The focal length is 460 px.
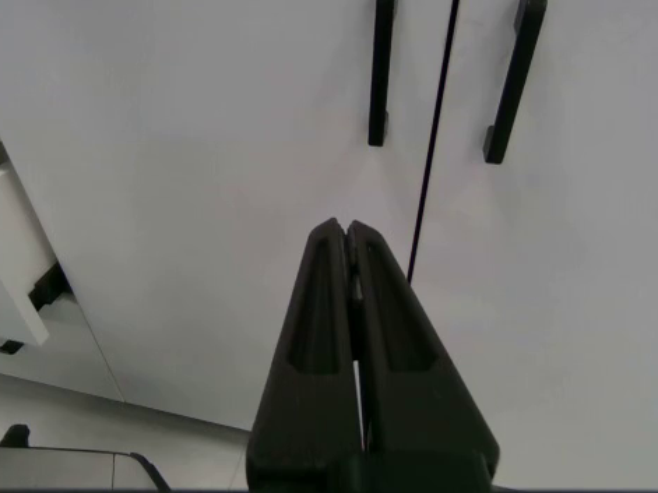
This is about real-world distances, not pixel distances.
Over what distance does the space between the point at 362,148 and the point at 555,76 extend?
0.446 feet

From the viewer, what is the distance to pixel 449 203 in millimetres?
366

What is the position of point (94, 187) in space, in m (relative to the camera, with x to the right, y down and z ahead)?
(-0.226, -0.056, 0.428)

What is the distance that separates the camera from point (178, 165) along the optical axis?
1.289 feet

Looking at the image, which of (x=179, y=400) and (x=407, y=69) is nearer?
(x=407, y=69)

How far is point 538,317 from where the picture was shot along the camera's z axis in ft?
1.379

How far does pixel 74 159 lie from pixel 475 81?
13.82 inches

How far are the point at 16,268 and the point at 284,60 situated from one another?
1.242 ft

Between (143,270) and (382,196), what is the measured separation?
27.9 centimetres

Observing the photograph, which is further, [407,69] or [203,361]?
[203,361]

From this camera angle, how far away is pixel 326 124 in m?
0.343

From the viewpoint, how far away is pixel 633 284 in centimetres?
38.0

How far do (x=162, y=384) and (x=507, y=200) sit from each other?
514mm

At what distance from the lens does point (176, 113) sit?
36.1 centimetres

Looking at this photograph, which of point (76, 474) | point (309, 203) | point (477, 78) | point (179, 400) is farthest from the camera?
point (179, 400)

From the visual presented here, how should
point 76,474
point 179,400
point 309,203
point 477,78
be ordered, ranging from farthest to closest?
point 179,400 → point 76,474 → point 309,203 → point 477,78

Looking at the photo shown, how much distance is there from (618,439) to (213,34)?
0.565 metres

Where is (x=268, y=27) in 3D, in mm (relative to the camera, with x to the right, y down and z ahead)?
(-41, -149, 307)

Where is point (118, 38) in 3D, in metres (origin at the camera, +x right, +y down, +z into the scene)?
(-0.157, -0.155, 0.331)

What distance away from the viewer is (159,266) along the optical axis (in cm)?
47.7

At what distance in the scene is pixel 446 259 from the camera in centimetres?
40.0

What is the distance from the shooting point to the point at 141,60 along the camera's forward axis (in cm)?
33.9

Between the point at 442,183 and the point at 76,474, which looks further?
the point at 76,474
